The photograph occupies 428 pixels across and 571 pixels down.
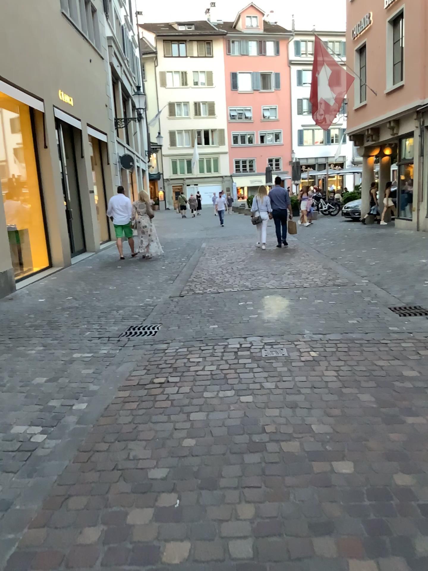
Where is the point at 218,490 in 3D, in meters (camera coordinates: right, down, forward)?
(0.02, 0.97, 2.17)

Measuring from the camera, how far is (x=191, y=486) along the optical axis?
7.29 feet

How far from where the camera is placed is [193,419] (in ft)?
9.55

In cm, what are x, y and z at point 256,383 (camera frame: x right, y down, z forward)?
(31, 75, 338)

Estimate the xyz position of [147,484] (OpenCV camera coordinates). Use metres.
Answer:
(-0.32, 0.99, 2.28)

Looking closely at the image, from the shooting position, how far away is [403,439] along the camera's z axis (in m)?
2.48

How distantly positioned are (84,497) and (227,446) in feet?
2.53

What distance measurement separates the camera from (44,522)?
2.06 m

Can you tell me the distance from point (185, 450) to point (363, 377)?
1484mm

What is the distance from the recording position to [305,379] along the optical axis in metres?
3.40

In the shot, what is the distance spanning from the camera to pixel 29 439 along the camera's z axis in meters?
2.83

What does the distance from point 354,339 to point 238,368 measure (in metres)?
1.21

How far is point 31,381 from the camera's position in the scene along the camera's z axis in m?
3.71

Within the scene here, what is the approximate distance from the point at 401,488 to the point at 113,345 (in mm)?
3022

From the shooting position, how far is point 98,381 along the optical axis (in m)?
3.67

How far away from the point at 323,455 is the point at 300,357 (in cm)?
151

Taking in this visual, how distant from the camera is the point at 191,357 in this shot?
4.07 metres
